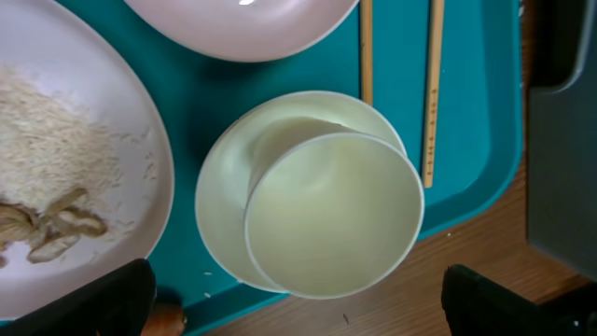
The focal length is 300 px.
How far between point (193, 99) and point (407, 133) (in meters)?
0.146

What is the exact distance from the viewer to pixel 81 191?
0.174m

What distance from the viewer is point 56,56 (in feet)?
0.501

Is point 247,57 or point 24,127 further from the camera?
point 24,127

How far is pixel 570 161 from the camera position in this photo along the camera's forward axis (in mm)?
220

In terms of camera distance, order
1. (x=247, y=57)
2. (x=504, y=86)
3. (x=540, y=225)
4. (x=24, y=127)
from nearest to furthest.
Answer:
(x=247, y=57) < (x=24, y=127) < (x=504, y=86) < (x=540, y=225)

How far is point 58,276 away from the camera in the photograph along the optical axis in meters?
0.193

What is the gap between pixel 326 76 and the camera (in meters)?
0.191

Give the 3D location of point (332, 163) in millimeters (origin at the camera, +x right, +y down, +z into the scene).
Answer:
(20, -3, 184)

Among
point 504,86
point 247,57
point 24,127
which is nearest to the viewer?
point 247,57

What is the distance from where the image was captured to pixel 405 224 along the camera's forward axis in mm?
136

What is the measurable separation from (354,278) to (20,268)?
0.204 m

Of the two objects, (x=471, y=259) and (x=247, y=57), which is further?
(x=471, y=259)

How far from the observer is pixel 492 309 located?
0.234ft

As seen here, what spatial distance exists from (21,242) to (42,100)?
87 mm

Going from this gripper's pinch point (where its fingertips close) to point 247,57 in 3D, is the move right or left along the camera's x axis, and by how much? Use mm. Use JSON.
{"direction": "left", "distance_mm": 22}

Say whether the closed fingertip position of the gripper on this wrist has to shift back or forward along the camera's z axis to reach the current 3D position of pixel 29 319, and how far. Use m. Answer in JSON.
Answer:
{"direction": "back", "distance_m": 0.037}

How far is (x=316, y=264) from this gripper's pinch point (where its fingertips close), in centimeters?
5.4

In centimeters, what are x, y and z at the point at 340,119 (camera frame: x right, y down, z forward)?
(2.1, -2.6, 15.5)

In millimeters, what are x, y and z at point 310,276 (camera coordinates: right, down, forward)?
(5, 50, 141)

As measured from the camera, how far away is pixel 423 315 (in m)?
0.292

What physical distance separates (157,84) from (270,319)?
0.654 feet

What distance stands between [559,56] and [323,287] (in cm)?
22.0

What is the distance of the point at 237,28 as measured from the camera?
0.540ft

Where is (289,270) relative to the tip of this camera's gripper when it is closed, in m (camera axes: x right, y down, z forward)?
(-0.004, 0.013, 0.044)

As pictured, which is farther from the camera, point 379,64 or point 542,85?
point 542,85

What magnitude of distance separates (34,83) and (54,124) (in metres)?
0.022
